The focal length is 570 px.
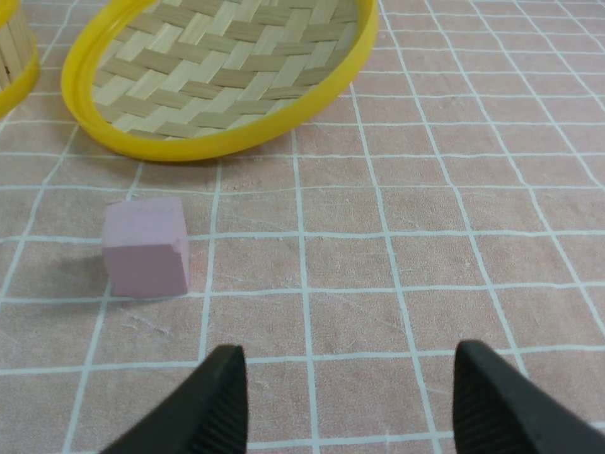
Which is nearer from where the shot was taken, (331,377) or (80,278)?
(331,377)

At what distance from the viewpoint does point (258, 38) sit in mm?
426

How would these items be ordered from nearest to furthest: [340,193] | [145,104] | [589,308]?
[589,308], [340,193], [145,104]

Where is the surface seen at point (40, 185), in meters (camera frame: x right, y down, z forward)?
(-0.153, -0.024, 0.343)

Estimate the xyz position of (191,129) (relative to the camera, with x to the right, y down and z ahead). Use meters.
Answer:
(-0.072, -0.063, 0.378)

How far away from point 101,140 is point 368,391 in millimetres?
236

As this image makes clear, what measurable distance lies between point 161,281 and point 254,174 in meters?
0.108

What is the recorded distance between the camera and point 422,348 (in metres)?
0.262

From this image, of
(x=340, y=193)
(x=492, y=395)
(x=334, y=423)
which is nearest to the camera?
(x=492, y=395)

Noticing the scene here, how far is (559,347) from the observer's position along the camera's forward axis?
26.3cm

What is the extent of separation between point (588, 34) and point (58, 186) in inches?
18.80

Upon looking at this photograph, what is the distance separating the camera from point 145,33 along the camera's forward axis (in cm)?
44.5

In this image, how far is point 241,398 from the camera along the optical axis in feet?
0.359

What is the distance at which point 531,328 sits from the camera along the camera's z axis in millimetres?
271

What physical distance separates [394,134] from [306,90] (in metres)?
0.070

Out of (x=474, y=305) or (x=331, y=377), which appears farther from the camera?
(x=474, y=305)

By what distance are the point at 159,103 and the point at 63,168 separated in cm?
8.2

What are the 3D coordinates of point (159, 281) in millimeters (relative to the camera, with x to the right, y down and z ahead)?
(-68, 26, 275)

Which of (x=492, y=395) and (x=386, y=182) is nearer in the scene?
(x=492, y=395)

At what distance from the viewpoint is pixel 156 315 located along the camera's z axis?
0.274 metres

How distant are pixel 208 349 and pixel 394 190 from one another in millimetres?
155

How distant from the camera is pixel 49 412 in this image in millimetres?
235

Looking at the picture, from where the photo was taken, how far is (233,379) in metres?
0.103
